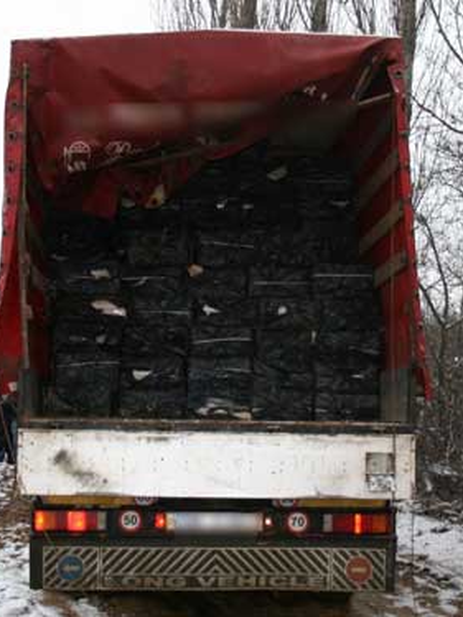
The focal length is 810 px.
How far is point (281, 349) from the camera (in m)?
5.398
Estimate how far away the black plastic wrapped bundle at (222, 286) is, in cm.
558.6
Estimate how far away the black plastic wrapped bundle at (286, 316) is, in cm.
544.9
